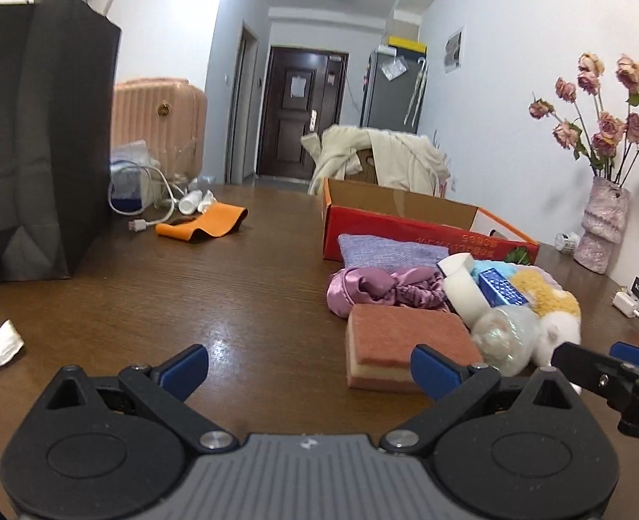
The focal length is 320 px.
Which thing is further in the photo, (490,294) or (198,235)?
(198,235)

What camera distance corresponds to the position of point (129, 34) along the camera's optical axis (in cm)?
207.4

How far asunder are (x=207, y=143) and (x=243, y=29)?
1.556m

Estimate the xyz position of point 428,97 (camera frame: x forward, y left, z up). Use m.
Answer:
(2.573, -1.020, 1.515)

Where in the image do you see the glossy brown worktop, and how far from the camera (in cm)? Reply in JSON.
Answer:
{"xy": [227, 283], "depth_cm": 31.8}

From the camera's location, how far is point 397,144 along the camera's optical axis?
1186 mm

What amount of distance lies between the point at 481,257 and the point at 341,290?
0.241 meters

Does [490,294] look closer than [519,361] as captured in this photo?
No

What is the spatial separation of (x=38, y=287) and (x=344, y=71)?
4.842m

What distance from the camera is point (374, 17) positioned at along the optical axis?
3.474m

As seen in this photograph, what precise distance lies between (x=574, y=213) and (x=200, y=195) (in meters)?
1.087

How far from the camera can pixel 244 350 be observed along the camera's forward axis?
0.756 feet

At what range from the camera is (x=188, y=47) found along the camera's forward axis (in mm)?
2188

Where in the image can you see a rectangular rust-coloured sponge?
(406, 347)

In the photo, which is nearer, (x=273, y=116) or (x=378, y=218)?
(x=378, y=218)

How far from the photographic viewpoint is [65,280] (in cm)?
26.4

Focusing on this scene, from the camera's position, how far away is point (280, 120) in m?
4.466

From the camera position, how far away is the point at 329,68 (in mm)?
4117

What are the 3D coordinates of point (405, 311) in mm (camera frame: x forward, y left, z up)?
(253, -71, -42)

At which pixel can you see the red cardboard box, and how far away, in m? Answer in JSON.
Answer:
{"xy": [418, 230], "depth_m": 0.390}
